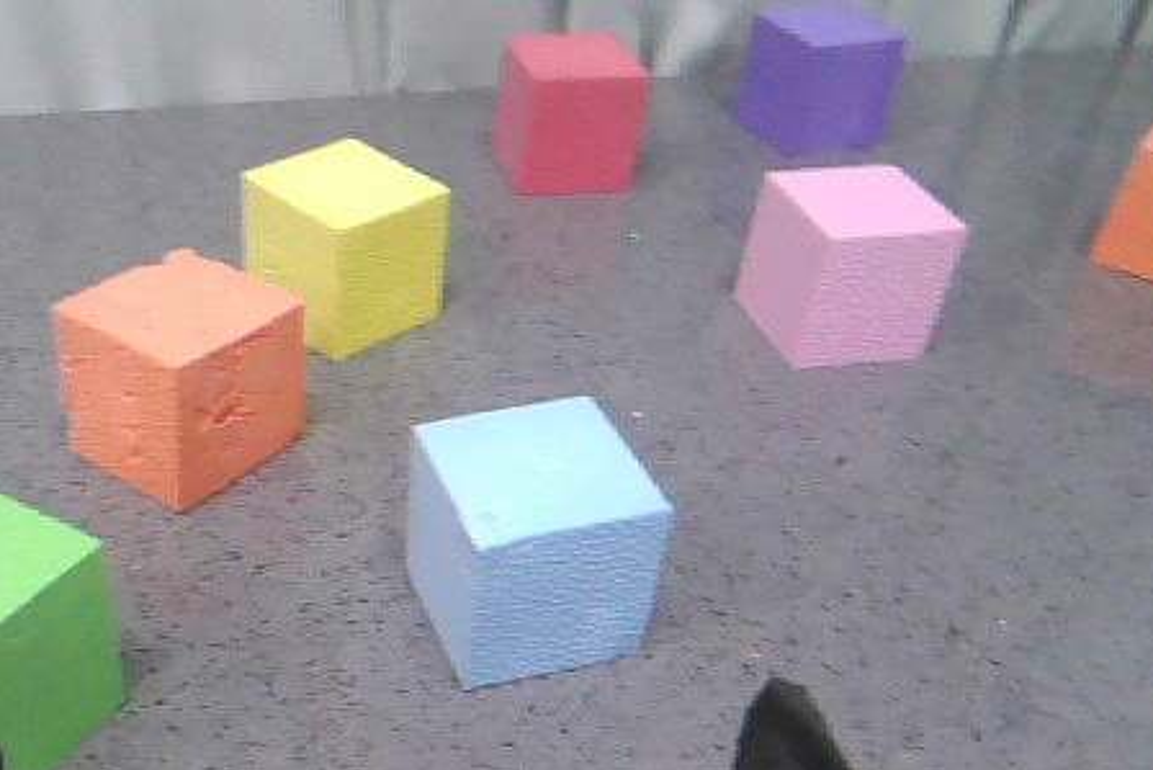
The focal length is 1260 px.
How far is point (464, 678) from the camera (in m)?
0.381
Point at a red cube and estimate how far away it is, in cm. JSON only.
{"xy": [572, 104], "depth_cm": 61.7}
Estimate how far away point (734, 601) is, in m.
0.419
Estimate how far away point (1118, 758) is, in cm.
37.2
